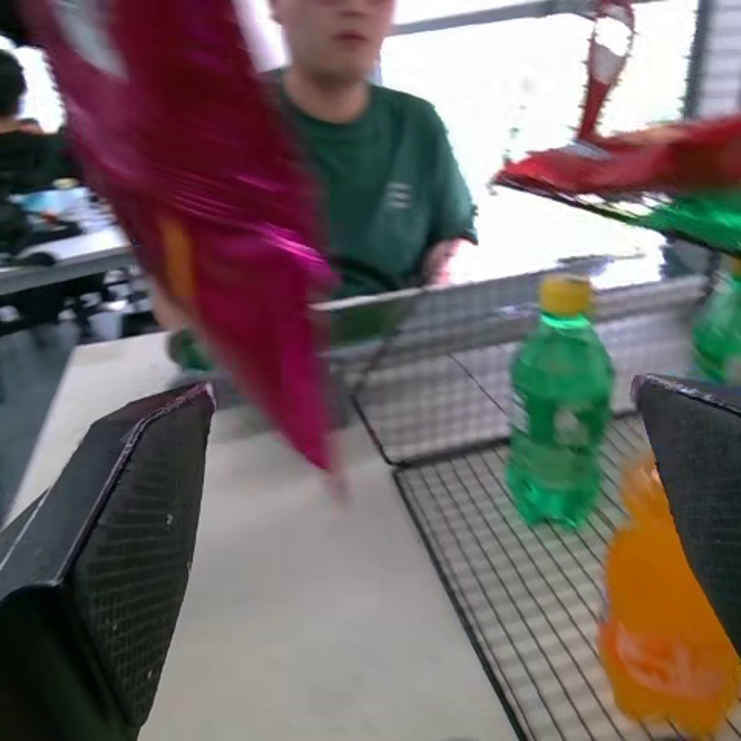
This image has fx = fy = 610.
Horizontal move in the image needed to bring the green bottle to the green shirt near [395, 193]: left.
versus the green bottle, the green shirt near [395, 193] in camera depth: farther
The green shirt near [395, 193] is the target; the vertical direction the green bottle needs to travel in the image is up.
